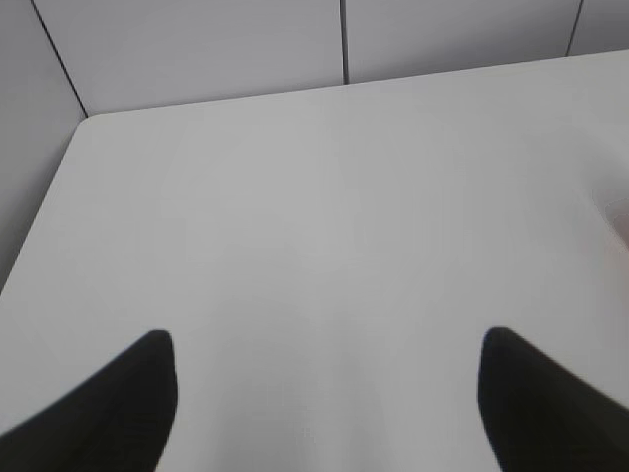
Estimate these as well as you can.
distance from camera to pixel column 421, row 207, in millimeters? 523 mm
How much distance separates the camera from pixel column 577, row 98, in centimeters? 64.2 cm
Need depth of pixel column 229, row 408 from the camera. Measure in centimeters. 38.5 cm
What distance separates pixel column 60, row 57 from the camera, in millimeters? 671 mm
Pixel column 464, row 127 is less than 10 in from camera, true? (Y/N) N
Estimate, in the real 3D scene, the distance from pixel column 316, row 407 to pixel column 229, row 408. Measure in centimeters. 6.7 cm
